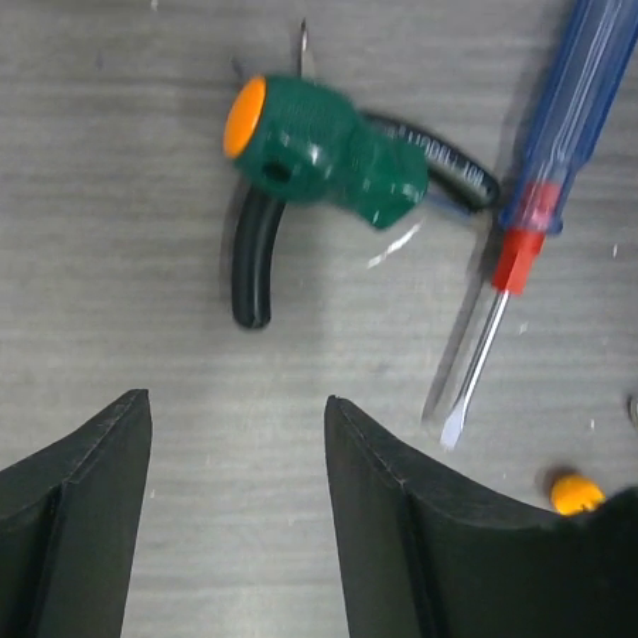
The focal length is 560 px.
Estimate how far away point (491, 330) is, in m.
0.208
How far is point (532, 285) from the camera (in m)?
0.205
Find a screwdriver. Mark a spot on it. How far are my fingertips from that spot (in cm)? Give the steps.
Where the fingertips would meet: at (235, 405), depth ≈ 14.9 cm
Screwdriver: at (600, 38), depth ≈ 16.8 cm
Forward = object depth − fingertip depth = 16.8 − 14.9 = 1.9 cm
Right of the fingertips ≈ 11.1 cm
Down from the fingertips ≈ -11.0 cm
Distance = √(forward² + right² + down²) = √(1.9² + 11.1² + (-11.0)²) = 15.7 cm
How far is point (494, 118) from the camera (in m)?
0.187
